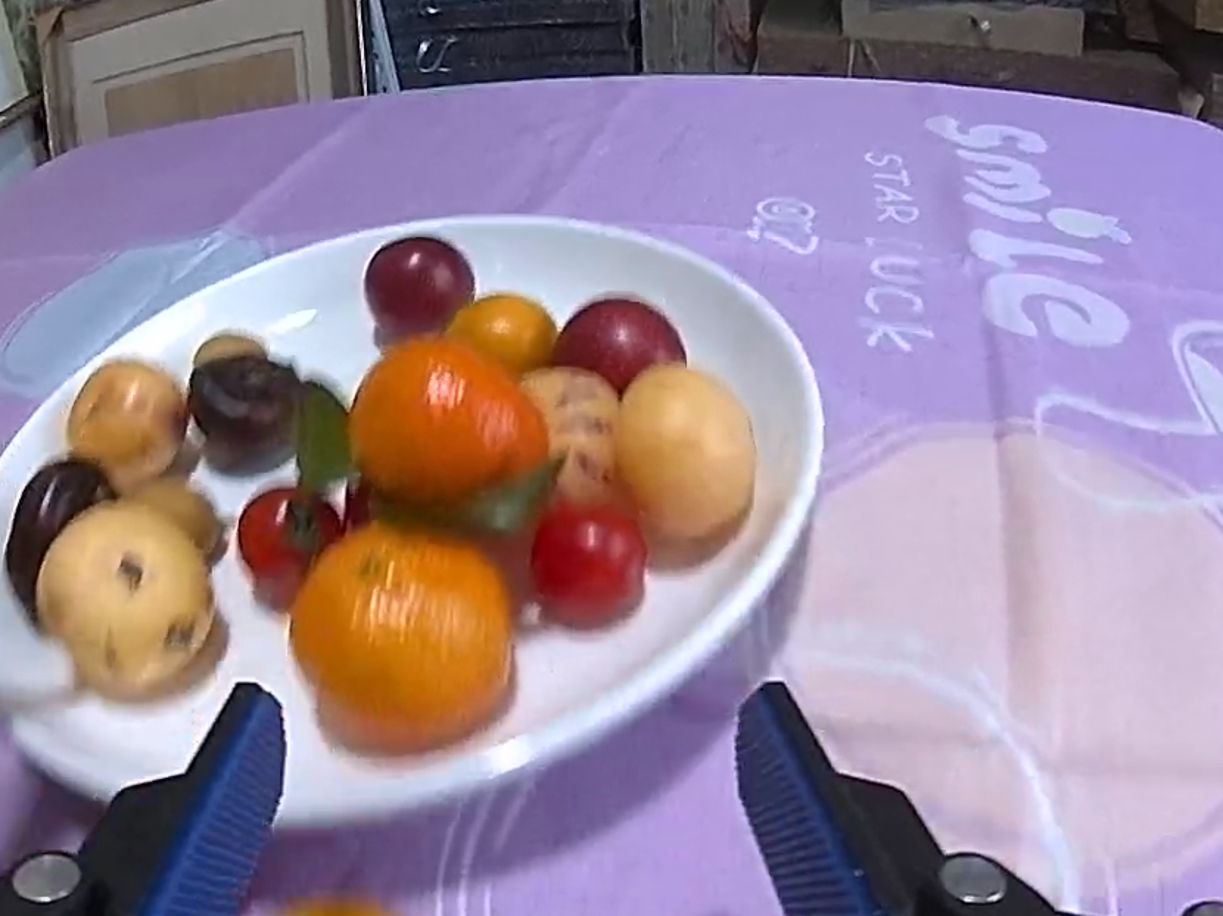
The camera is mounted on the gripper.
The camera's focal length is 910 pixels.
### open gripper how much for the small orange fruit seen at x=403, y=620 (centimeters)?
4.8 cm

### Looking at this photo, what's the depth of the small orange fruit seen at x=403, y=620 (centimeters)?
18.0 cm

